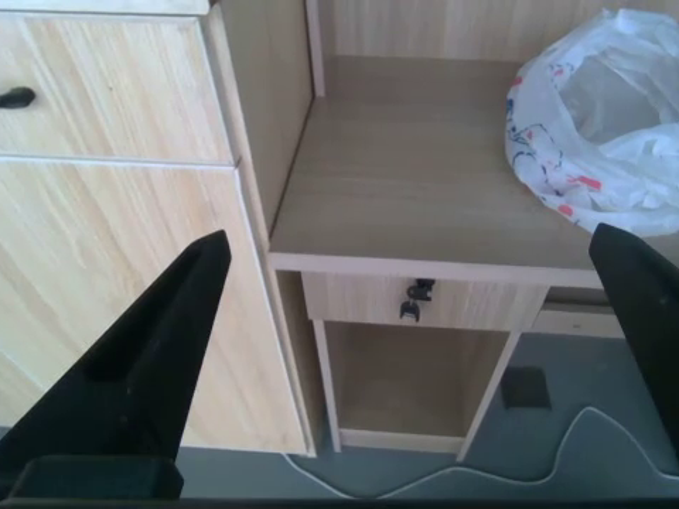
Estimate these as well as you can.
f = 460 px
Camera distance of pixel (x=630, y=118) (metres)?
0.609 metres.
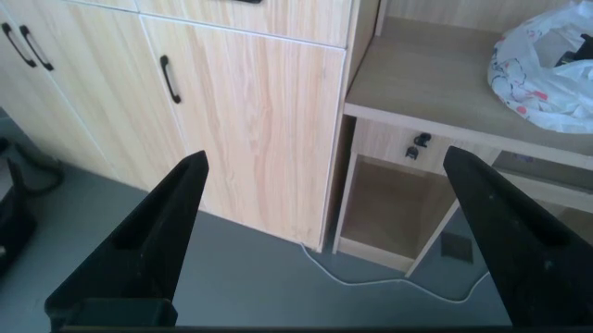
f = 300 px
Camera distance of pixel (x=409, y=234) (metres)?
1.036 metres.
